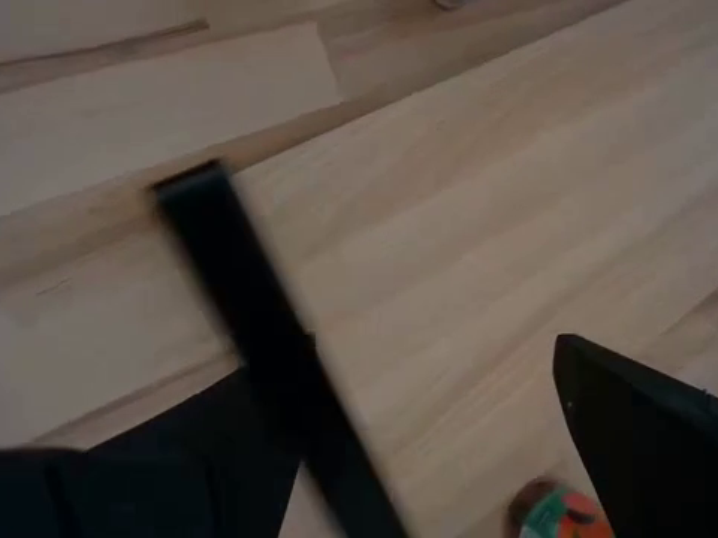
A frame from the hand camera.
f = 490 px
The real-world distance between pixel x=522, y=206 and pixel x=676, y=363 is approximately 9.6 inches.
The real-world distance between pixel x=450, y=241 and pixel x=588, y=344 is approximately 5.7 inches.
The real-world distance between pixel x=341, y=268 and pixel x=392, y=446 is approximately 3.7 inches.
Pixel x=450, y=241 lies at roughly 9.3 inches from the camera.
Between pixel x=341, y=268 and pixel x=588, y=344, the one that comes first in depth is pixel x=588, y=344.
Pixel x=153, y=250 is at a depth of 9.2 inches.
Along the camera's viewing axis, pixel x=676, y=363 is 14.8 inches out.
